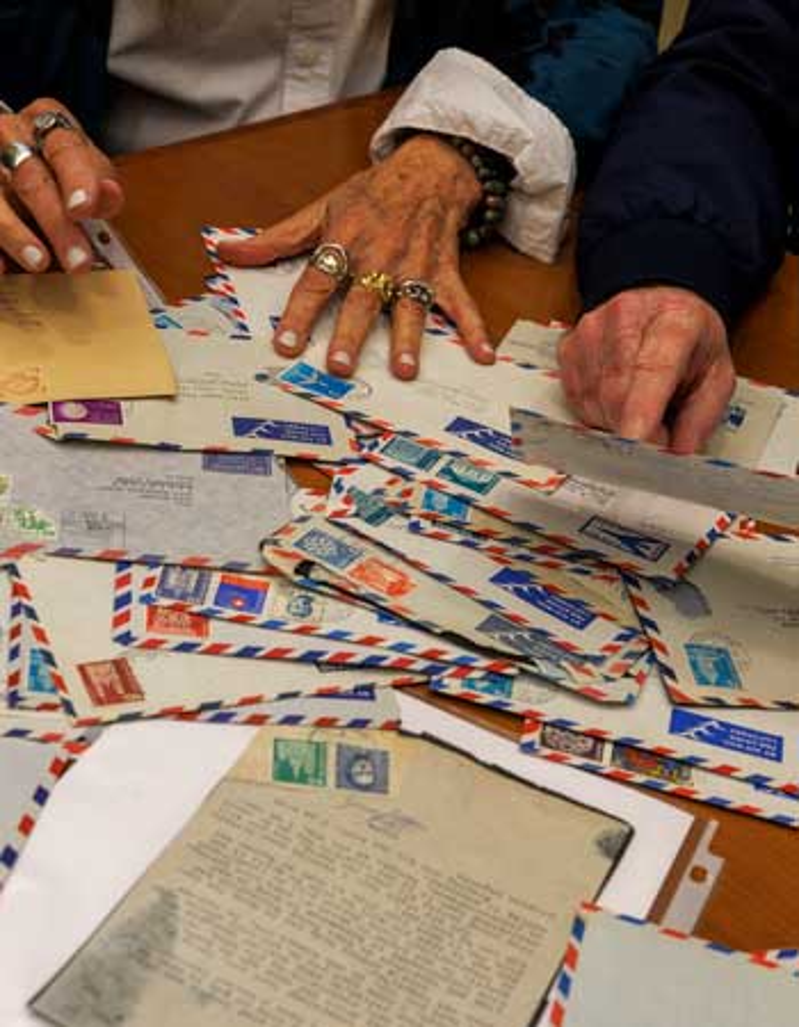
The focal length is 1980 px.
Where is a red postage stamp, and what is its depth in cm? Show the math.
Position in the image: (110, 683)
Edges: (78, 672), (142, 692)
Span in the image = √((142 − 78)² + (692 − 672)²) = 67 px
Real span ≈ 2.6 cm
Depth = focal length × real span ÷ span in the image = 1980 × 2.6 ÷ 67 = 76.8 cm
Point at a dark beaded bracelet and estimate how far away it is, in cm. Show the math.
Position in the image: (489, 186)
Edges: (482, 147), (487, 240)
Span in the image = √((487 − 482)² + (240 − 147)²) = 93 px
Real span ≈ 5.2 cm
Depth = focal length × real span ÷ span in the image = 1980 × 5.2 ÷ 93 = 110.7 cm
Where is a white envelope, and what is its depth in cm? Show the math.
Position in the image: (142, 672)
Edges: (28, 612), (380, 676)
Span in the image = √((380 − 28)² + (676 − 612)²) = 358 px
Real span ≈ 14.0 cm
Depth = focal length × real span ÷ span in the image = 1980 × 14.0 ÷ 358 = 77.4 cm
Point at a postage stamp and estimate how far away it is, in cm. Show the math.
Position in the image: (651, 765)
Edges: (610, 751), (692, 777)
Span in the image = √((692 − 610)² + (777 − 751)²) = 86 px
Real span ≈ 3.4 cm
Depth = focal length × real span ÷ span in the image = 1980 × 3.4 ÷ 86 = 78.3 cm
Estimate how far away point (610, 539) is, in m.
0.869
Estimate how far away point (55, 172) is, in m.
0.955
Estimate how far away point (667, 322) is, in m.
0.953
